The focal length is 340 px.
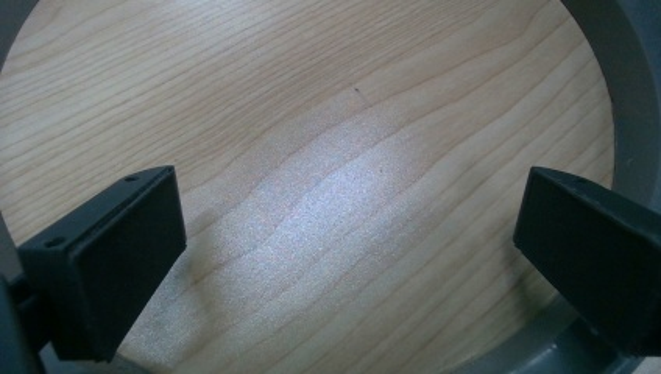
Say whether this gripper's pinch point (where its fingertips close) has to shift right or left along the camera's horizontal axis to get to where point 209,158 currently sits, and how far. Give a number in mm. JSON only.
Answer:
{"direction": "left", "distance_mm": 45}

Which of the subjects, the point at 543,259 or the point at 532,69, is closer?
the point at 543,259

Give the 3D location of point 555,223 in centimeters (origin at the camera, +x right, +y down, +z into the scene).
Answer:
(5.2, 0.8, 7.7)

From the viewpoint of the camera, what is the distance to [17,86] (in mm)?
121

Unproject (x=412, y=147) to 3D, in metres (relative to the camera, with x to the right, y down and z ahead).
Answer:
(0.028, -0.014, 0.117)

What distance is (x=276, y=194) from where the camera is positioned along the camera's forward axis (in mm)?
110

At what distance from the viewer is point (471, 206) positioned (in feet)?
0.361

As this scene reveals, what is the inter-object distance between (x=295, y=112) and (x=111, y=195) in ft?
0.220

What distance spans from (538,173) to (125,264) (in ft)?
0.307

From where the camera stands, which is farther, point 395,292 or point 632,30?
point 632,30

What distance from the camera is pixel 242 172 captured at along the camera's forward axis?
0.112 metres

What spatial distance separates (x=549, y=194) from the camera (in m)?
0.078

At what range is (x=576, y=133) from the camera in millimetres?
122

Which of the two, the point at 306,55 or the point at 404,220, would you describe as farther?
the point at 306,55

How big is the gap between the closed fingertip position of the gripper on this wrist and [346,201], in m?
0.010

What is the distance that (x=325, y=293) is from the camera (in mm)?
99

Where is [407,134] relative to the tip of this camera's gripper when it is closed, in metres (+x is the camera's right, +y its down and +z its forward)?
(0.023, -0.014, 0.011)

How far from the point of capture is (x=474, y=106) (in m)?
0.125

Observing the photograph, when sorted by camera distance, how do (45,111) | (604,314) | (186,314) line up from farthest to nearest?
(45,111) → (186,314) → (604,314)

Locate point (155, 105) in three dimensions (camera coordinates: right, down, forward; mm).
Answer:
(-63, -29, 120)

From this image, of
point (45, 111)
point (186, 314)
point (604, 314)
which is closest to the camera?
point (604, 314)

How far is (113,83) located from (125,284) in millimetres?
90

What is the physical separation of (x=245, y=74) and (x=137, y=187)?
0.227 feet

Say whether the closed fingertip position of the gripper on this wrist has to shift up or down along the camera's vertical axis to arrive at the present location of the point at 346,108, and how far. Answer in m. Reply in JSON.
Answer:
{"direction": "up", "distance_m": 0.024}

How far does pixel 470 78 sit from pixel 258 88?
0.080 meters

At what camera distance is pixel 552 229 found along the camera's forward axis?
0.078m
